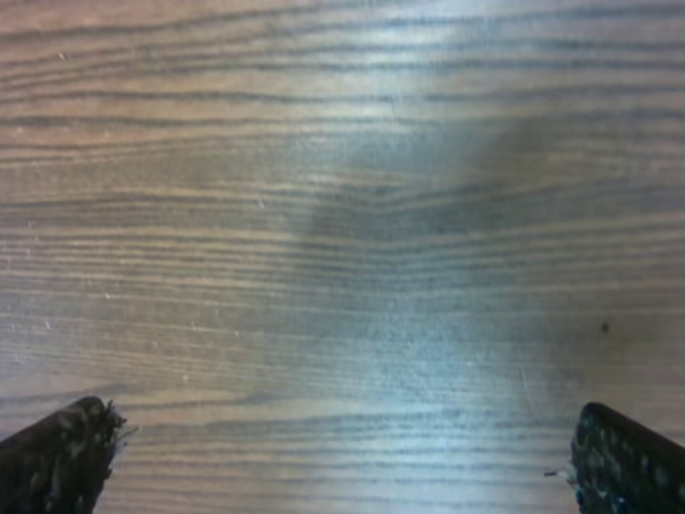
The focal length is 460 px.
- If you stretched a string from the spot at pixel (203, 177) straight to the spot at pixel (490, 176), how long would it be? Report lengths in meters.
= 0.105
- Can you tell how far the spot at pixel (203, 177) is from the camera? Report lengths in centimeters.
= 17.7
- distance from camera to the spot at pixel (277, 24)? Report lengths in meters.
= 0.151
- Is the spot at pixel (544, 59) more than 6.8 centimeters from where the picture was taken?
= yes
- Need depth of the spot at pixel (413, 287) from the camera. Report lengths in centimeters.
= 17.1
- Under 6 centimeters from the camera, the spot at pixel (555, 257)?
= no
